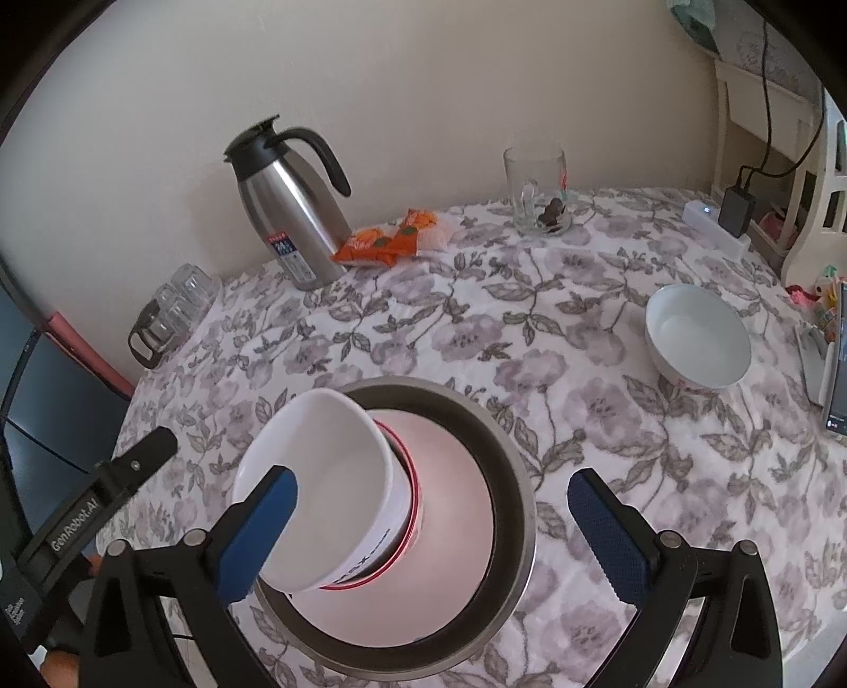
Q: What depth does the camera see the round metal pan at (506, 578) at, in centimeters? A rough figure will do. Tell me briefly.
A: Close to 16 cm.
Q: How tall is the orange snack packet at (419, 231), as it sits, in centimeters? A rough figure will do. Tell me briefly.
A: It stands 4 cm high.
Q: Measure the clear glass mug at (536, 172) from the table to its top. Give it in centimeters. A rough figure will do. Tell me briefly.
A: I'd say 11 cm.
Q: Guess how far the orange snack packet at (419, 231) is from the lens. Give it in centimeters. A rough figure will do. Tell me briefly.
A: Its depth is about 41 cm.
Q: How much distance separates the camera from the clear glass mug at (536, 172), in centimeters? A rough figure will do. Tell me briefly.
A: 32 cm from the camera.
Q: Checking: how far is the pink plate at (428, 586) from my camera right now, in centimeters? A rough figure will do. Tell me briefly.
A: About 18 cm from the camera.
